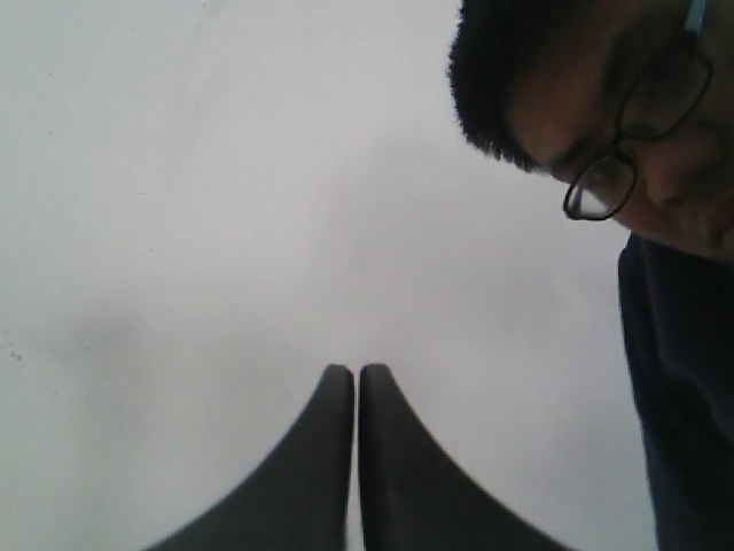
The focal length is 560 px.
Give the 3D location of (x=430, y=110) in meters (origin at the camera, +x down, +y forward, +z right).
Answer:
(-0.165, 0.657, 0.076)

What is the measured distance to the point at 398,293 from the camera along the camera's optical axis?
2.169 feet

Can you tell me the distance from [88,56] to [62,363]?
1.234ft

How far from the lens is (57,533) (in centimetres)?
72.5

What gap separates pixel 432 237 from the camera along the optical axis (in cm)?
65.7

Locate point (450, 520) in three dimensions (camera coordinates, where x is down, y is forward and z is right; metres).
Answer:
(0.030, 0.065, 0.010)

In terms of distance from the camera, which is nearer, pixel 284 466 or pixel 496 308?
pixel 284 466

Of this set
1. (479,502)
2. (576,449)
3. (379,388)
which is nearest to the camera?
(479,502)

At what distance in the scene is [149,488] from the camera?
70.5cm

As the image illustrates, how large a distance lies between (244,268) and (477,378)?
0.994ft

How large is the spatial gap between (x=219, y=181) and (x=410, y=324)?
28.3 centimetres

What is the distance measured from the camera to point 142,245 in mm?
690

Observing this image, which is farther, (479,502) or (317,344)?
(317,344)

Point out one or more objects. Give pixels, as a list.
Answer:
- person (625, 126)

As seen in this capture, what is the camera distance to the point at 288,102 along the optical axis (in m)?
0.670

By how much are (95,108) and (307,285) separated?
0.334m

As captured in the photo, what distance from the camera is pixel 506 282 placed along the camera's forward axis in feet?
2.130

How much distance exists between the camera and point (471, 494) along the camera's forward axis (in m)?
0.072
